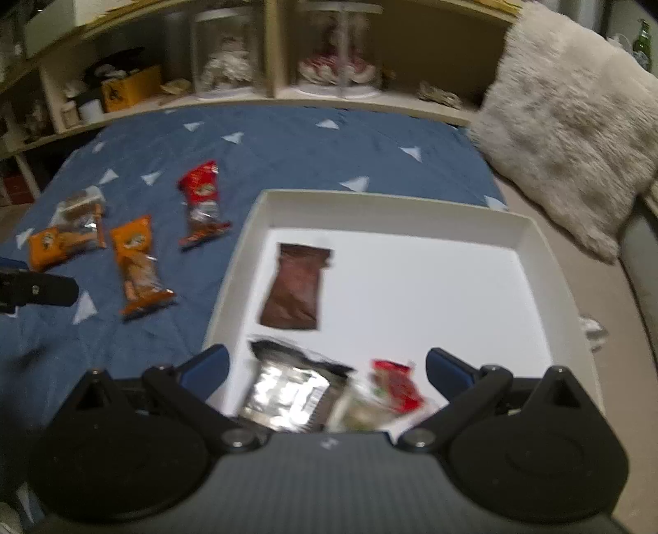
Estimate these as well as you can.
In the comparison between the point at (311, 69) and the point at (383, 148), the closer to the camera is the point at (383, 148).
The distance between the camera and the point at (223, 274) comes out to 31 cm.
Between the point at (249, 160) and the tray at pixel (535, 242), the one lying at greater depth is the point at (249, 160).
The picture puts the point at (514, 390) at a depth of 8 cm.
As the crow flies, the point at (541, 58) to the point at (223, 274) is 57 cm.
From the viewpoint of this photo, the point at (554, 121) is 32 cm away.
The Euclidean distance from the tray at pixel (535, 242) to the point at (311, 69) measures 55 cm.
